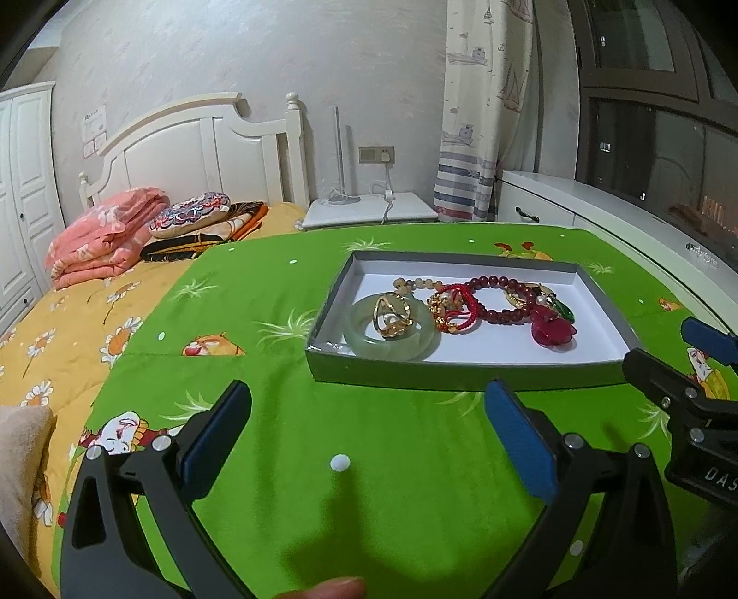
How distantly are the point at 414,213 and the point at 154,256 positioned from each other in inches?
42.73

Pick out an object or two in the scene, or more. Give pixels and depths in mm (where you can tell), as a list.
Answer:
- white nightstand (369, 212): 1106 mm
- green cartoon-print cloth (369, 461): 158 mm
- yellow floral sheet (69, 332)
- shallow grey box (466, 371): 182 mm
- red-and-gold cord bracelet (455, 311)
- pale jade bangle (357, 331)

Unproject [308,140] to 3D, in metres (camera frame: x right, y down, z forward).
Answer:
(-0.289, -0.790, 1.202)

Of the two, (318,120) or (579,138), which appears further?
(318,120)

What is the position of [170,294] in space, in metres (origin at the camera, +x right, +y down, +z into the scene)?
(-0.285, -0.013, 0.339)

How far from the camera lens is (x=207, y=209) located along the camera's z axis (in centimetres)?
93.5

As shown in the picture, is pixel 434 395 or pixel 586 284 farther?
pixel 586 284

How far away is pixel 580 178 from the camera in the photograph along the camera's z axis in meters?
0.853

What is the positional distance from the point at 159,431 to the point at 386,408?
0.602 ft

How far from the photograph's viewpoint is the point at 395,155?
128.4cm

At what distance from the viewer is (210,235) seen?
891 millimetres

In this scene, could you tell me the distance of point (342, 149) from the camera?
1.246 m

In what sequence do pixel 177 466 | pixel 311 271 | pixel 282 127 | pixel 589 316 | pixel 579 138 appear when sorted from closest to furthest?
pixel 177 466 < pixel 589 316 < pixel 311 271 < pixel 579 138 < pixel 282 127

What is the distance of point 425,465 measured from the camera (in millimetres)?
153

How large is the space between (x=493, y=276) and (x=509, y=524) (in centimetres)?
25.6

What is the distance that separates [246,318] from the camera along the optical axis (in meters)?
0.285

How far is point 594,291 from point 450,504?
280mm

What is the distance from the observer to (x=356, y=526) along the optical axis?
12.2 cm
